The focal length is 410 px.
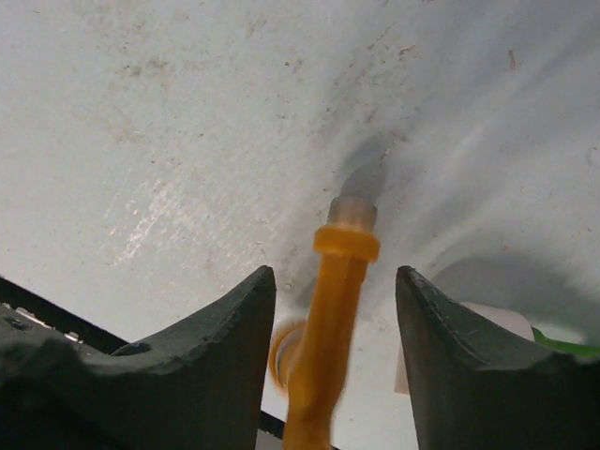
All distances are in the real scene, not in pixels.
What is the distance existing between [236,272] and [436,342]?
139 mm

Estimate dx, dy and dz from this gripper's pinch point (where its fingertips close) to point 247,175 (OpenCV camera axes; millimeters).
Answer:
(-34, -39, 24)

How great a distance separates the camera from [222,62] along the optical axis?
14.8cm

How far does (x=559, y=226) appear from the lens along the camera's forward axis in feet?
0.56

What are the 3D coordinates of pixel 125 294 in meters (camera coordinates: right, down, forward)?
(-0.092, 0.037, 0.223)

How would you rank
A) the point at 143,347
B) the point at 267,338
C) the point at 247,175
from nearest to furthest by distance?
the point at 143,347 < the point at 267,338 < the point at 247,175

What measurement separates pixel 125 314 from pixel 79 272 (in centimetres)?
3.4

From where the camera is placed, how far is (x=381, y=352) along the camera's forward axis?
23.0 cm

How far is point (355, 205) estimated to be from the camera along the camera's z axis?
17.4 centimetres

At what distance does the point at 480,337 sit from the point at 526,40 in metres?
0.11

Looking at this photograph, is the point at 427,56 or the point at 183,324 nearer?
the point at 183,324

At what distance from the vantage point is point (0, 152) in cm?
18.0

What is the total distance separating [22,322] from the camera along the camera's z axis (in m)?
0.24

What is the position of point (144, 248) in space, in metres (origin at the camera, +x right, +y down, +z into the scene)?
(-0.075, 0.012, 0.203)

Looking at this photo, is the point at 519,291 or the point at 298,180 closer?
the point at 298,180

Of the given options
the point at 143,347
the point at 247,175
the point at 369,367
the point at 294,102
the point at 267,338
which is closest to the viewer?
the point at 143,347

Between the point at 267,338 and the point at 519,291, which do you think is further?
the point at 519,291

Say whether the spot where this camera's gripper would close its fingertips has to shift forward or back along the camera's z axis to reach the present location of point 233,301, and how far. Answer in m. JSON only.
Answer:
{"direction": "back", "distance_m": 0.040}

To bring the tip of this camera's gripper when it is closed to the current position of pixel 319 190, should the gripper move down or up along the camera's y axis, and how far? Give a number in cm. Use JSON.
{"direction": "up", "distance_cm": 3.3}

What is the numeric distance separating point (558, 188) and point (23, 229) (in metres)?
0.24

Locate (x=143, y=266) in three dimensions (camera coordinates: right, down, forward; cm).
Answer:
(-7.8, 2.1, 21.0)

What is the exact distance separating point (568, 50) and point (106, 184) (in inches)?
7.47

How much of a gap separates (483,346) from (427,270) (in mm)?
122

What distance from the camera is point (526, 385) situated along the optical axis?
1.64 inches

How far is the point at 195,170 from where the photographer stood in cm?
17.4

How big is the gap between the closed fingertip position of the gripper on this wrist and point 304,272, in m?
0.05

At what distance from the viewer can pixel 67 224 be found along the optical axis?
0.20m
